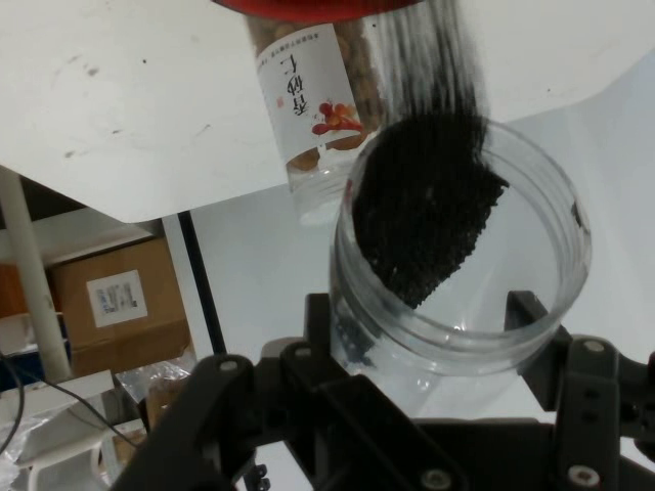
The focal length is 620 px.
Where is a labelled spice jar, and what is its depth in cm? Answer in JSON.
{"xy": [311, 113], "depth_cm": 30.7}
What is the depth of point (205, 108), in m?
0.458
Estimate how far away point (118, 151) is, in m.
0.498
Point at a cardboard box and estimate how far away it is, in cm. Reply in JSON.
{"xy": [113, 297], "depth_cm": 128.3}
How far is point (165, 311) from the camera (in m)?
1.277
